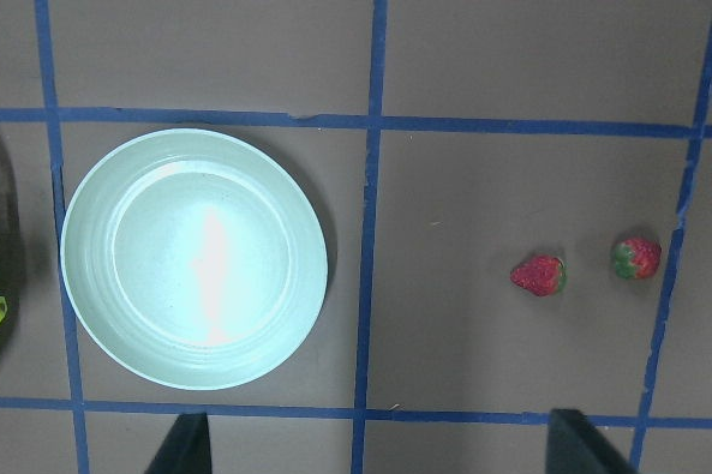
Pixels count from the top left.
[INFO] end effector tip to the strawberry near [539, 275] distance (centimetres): 29.3
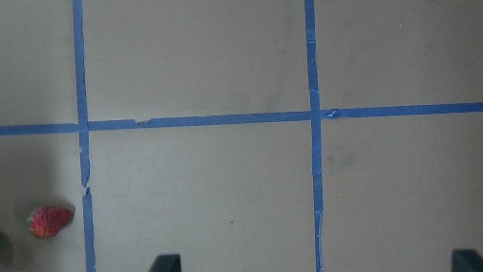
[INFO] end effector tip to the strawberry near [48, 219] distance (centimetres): 37.4
